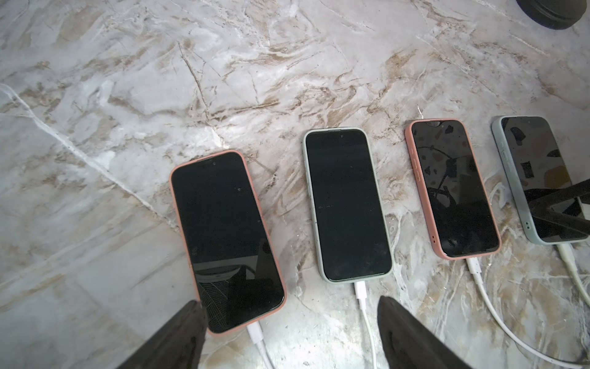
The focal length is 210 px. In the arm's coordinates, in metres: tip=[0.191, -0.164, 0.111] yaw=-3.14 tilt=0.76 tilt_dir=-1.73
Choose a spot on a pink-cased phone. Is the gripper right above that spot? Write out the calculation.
Pink-cased phone: pixel (410, 142)
Spot straight below the gripper: (276, 281)
Gap right in the image ~ 0.152 m
Gap up in the image ~ 0.137 m
Image right, in the arm's axes = (cos(yaw), sin(yaw)) = (cos(-3.14), sin(-3.14)) = (-1.000, -0.002)
Image up, in the arm's axes = (-sin(yaw), cos(yaw)) = (0.002, -1.000)
Move = gap right * image right + gap up * image up = 0.152 * (-1.000, -0.002) + 0.137 * (0.002, -1.000) = (-0.152, -0.137) m
Goal = tip + move = (0.191, -0.164) + (-0.152, -0.137) = (0.039, -0.301) m
Length of the move = sqrt((-0.152)**2 + (-0.137)**2) = 0.205 m
Lined up (within 0.02 m)? 0.205 >= 0.02, so no
